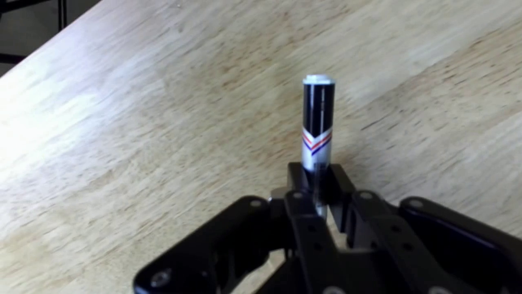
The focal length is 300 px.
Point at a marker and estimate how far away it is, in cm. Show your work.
Pixel: (318, 83)
Endpoints: (302, 146), (331, 146)
Apparent size = 331 − 302 = 29 px
Actual size ≈ 1.5 cm
Distance = focal length × actual size ÷ apparent size = 300 × 1.5 ÷ 29 = 15.5 cm
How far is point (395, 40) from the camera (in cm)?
17.5
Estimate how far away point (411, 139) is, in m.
0.186
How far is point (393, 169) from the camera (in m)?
0.190
